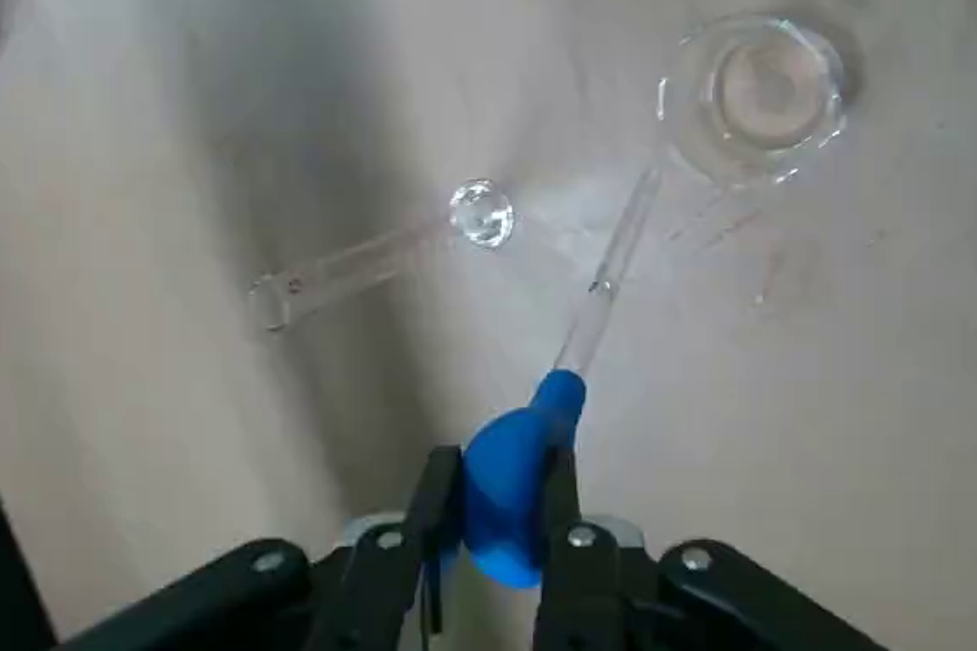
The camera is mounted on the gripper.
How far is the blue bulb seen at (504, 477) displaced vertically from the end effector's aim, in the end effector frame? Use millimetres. That's 7 mm up, gripper frame.
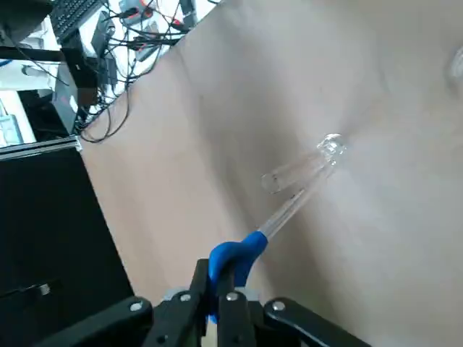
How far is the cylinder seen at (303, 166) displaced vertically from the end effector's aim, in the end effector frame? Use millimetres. That's 33 mm up, gripper frame.
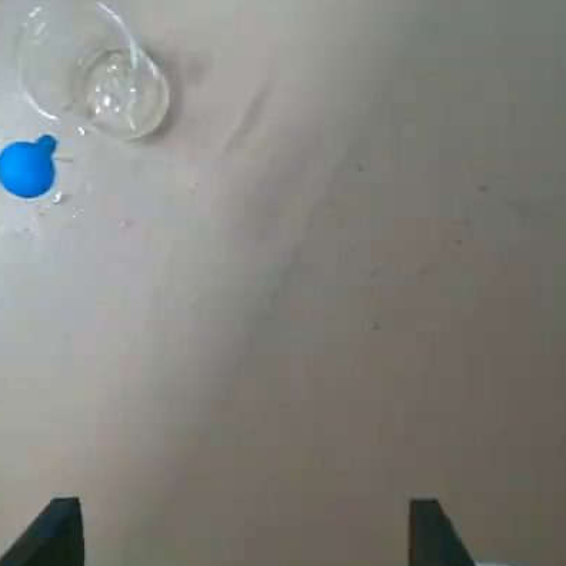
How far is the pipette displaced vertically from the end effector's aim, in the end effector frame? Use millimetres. That's 120 mm up, gripper frame.
